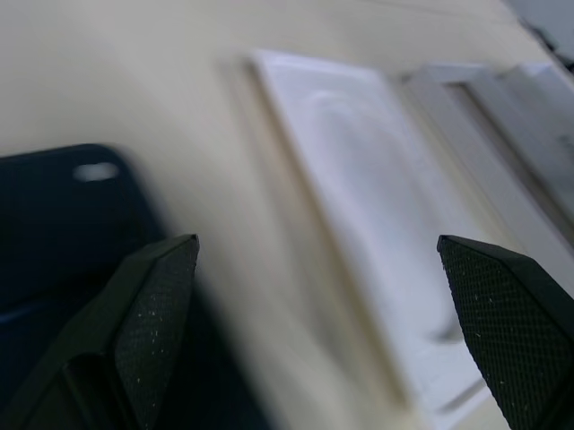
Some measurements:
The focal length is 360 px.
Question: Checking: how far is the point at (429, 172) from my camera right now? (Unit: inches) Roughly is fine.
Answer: about 9in

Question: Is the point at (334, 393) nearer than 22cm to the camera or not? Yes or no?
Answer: yes

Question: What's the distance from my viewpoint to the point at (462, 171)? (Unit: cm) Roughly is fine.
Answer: about 24cm

